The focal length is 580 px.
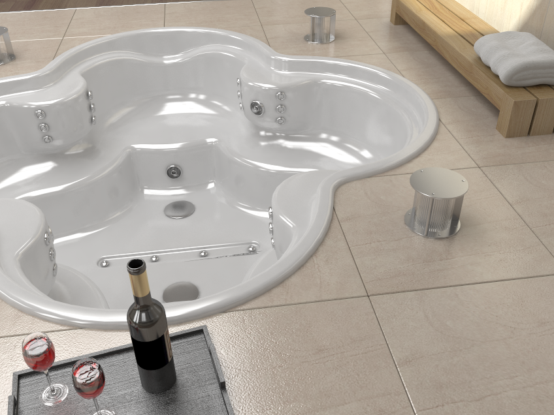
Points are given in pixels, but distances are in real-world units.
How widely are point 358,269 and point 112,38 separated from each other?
1.96 metres

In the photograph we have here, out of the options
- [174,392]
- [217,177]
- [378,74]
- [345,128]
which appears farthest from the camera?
[217,177]

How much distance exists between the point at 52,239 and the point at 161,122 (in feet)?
4.14

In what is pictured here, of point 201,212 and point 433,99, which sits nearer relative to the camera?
point 433,99

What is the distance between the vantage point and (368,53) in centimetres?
264

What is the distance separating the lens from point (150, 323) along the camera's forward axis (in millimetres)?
1032

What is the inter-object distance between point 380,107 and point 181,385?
5.23 feet

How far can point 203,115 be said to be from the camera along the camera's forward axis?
2997mm

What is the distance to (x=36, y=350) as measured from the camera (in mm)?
1034

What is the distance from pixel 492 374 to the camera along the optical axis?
118 cm

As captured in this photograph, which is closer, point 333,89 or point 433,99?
point 433,99

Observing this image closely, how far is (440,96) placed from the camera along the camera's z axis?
2.26 meters

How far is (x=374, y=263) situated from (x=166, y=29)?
1943 mm

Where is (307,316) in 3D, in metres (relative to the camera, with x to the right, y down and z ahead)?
(0.07, 0.25, 1.32)

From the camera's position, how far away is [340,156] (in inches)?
103

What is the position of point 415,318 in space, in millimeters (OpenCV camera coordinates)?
(310, 248, 1307)

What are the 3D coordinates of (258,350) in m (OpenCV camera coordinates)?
(-0.04, 0.30, 1.24)

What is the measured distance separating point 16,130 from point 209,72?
977 mm

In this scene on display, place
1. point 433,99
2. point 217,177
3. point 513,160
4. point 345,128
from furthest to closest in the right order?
point 217,177 > point 345,128 > point 433,99 > point 513,160

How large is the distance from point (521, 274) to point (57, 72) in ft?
6.76

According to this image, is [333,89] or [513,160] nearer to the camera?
[513,160]

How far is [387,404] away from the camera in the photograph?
3.69 ft

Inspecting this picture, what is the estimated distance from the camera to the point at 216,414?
3.61 feet
